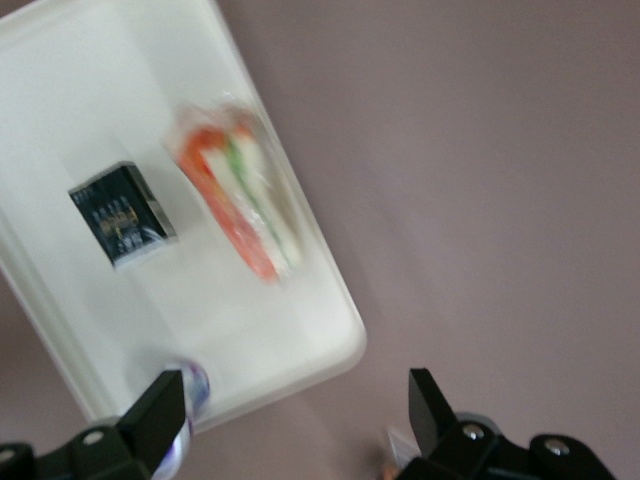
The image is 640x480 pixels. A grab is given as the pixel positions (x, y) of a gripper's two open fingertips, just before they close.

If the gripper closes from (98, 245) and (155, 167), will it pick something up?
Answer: Yes

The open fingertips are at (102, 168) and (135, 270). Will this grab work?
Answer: Yes

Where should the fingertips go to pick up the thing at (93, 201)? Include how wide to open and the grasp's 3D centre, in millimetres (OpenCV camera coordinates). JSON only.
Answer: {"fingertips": [[92, 238], [178, 203]], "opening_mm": 82, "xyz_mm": [-162, -17, 329]}

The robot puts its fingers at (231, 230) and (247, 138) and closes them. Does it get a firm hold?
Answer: No

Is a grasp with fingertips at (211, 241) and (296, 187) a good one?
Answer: Yes

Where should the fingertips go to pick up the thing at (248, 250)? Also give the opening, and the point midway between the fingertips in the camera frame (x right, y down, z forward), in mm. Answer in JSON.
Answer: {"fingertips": [[205, 222], [288, 177]], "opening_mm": 73, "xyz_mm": [-59, -31, 294]}

